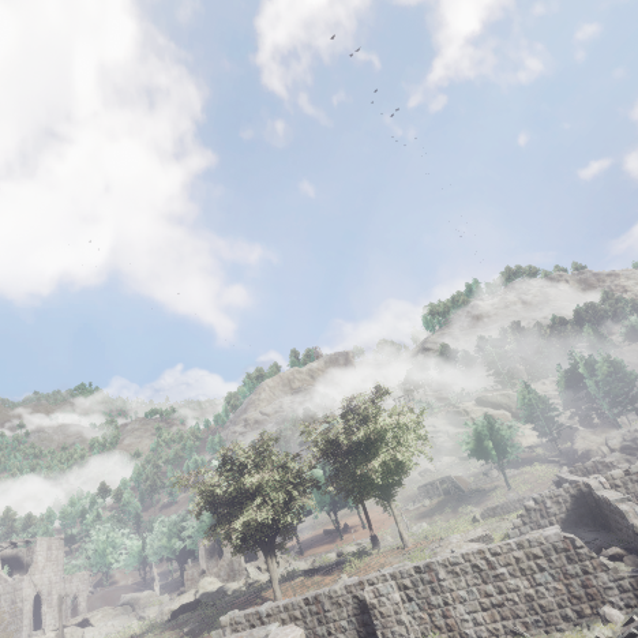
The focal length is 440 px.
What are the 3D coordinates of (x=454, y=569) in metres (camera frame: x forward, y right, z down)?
(16.63, 5.16, 9.82)

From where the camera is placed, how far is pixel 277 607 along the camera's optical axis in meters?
18.3

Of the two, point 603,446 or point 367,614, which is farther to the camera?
point 603,446

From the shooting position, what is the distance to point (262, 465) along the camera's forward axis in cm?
2946

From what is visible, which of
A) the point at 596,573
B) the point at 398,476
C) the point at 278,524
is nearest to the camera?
the point at 596,573

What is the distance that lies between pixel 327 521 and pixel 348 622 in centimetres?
6234

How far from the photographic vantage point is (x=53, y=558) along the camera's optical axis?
166ft

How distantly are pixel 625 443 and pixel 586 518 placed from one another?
32037mm

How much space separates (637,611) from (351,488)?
20.9 meters

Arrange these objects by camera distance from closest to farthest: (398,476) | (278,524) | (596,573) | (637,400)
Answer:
(596,573)
(278,524)
(398,476)
(637,400)

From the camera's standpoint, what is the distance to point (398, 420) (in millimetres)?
28346

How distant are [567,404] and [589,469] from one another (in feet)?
163

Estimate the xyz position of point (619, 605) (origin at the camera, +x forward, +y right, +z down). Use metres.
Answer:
(14.71, 10.01, 9.78)

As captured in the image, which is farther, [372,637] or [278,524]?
[278,524]

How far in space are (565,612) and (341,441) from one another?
16.9 meters

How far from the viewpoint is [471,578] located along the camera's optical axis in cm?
1635

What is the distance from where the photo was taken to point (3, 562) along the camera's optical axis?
164 feet

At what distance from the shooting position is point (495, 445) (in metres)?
52.0

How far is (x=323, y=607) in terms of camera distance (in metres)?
17.7

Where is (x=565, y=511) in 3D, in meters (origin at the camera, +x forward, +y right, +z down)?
(23.94, 13.25, 10.74)

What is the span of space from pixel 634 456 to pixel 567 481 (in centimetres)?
2474

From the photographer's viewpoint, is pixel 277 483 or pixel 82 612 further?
pixel 82 612

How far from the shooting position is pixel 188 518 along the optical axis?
223 ft
